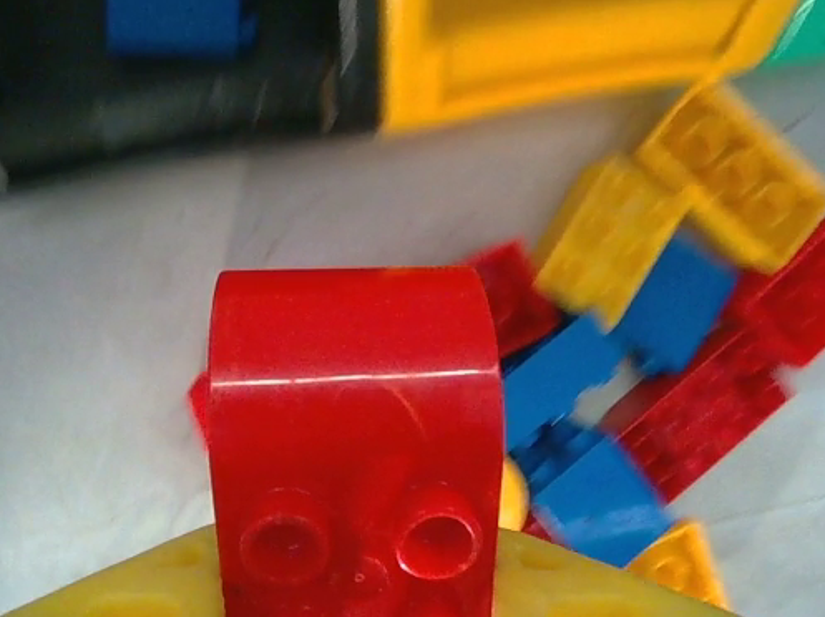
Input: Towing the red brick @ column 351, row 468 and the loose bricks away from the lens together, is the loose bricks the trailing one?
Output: No.
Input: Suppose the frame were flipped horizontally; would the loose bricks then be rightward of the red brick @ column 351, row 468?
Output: No.
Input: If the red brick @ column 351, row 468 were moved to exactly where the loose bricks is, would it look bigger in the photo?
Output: No.
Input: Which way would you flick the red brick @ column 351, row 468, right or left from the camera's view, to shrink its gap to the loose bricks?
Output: Right.
